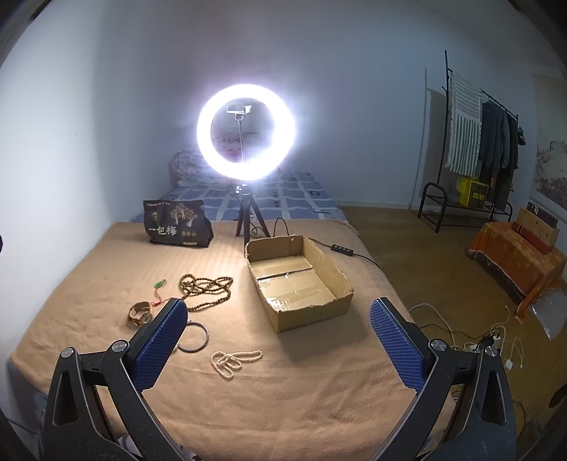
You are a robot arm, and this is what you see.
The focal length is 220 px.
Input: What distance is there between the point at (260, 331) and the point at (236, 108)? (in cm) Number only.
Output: 52.9
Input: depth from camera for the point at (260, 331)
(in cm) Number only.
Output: 38.7
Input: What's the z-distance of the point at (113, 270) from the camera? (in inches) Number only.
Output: 20.0
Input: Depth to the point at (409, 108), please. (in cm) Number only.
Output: 153.0
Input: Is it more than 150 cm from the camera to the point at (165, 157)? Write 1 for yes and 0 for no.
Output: 0
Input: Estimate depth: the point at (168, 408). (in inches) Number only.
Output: 8.8
